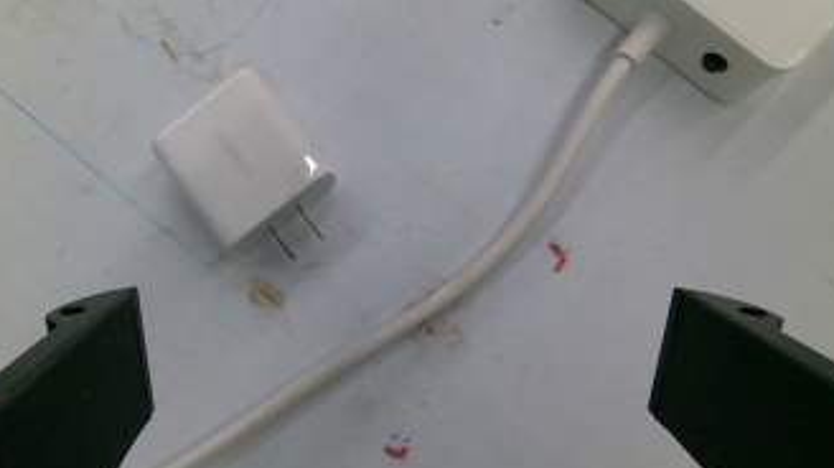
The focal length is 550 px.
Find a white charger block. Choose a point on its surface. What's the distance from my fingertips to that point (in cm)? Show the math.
Where the fingertips would meet: pixel (398, 339), depth ~ 11.4 cm
White charger block: pixel (240, 156), depth ~ 19.0 cm
Ahead = object depth - fingertip depth = 19.0 - 11.4 = 7.6 cm
Right of the fingertips ~ -4.8 cm
Down from the fingertips ~ -5.8 cm
Straight-line distance = sqrt(ahead**2 + right**2 + down**2) = sqrt(7.6**2 + (-4.8)**2 + (-5.8)**2) = 10.7 cm
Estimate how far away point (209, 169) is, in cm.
19.0
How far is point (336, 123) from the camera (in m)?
0.216
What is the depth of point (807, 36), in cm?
17.7
